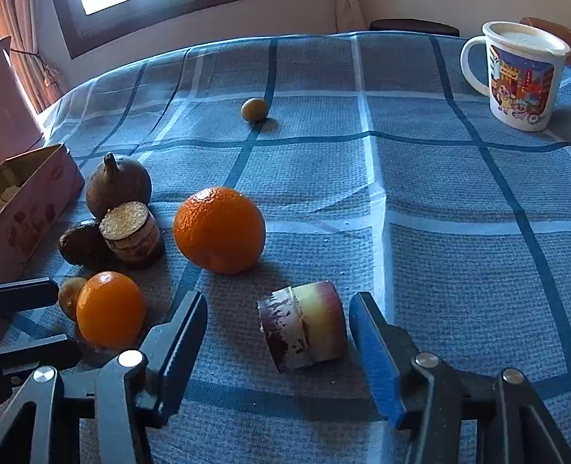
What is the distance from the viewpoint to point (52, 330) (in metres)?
0.15

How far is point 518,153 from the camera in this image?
214 mm

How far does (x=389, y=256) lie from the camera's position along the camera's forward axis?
153mm

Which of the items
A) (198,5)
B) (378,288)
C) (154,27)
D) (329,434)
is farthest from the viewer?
(198,5)

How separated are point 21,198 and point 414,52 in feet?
1.44

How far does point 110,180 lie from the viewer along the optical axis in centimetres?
18.2

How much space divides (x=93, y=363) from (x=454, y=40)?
0.48 meters

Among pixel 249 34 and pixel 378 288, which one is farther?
pixel 249 34

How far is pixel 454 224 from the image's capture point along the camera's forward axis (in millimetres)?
169

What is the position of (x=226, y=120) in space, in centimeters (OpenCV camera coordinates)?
(-6.2, -11.7, 30.9)

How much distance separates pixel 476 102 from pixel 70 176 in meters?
0.44

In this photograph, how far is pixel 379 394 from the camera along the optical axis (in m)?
0.08

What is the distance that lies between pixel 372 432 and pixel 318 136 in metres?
0.23

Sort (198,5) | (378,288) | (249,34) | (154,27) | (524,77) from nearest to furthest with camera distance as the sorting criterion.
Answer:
(378,288), (524,77), (154,27), (198,5), (249,34)

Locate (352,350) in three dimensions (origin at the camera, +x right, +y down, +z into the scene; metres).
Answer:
(0.029, 0.051, 0.125)

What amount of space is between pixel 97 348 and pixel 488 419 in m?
0.16

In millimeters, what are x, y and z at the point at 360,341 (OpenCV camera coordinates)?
(27, 40, 107)

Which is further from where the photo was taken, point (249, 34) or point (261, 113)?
point (249, 34)

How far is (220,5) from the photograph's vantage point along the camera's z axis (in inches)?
49.15

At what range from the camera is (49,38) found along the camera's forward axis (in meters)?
0.73

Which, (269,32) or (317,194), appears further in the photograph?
(269,32)

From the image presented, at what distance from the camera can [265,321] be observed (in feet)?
0.36

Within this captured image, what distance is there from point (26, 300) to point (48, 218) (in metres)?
0.12
